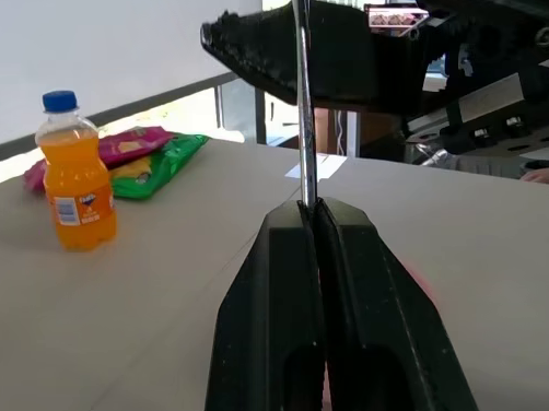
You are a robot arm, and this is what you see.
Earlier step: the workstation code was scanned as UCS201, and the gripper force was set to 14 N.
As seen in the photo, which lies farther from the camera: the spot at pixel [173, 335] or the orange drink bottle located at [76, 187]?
the orange drink bottle located at [76, 187]
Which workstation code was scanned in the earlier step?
UCS201
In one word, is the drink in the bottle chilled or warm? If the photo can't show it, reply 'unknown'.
Unknown
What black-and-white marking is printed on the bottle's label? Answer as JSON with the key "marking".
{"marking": "barcode"}
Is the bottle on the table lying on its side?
No, it's upright.
